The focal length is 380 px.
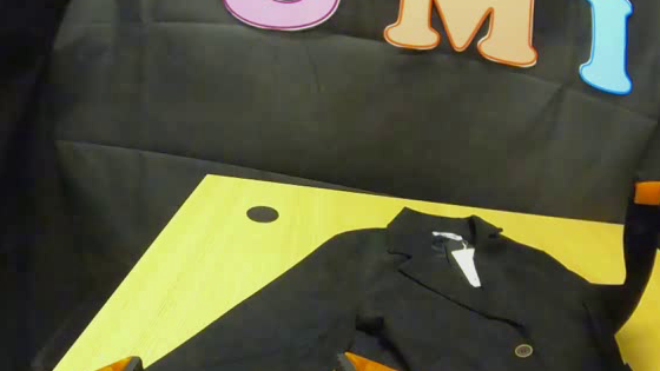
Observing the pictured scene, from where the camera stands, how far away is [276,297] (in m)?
0.39

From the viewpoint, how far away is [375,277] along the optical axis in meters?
0.49

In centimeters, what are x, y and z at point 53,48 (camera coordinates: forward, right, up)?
(62.2, -60.5, 36.9)

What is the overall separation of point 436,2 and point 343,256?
0.57 meters

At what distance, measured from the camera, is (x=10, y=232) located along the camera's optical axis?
53.7cm

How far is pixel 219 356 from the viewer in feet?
0.96

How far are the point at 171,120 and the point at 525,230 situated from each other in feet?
2.62

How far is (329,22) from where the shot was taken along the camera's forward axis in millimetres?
692

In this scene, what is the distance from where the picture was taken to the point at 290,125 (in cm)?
76.9

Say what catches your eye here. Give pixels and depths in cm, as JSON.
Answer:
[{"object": "black jacket", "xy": [479, 328], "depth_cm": 41.4}]

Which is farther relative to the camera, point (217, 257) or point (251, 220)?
point (251, 220)

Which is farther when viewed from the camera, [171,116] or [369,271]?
[171,116]

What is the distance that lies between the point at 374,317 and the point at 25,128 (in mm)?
767

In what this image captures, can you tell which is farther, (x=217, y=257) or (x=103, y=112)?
(x=103, y=112)

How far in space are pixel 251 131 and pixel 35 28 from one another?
0.55 meters

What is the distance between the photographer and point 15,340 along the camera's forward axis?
50.5 cm

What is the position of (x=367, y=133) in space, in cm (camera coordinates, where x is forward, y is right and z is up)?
(76.7, 8.0, 12.1)

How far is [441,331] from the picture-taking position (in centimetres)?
40.4
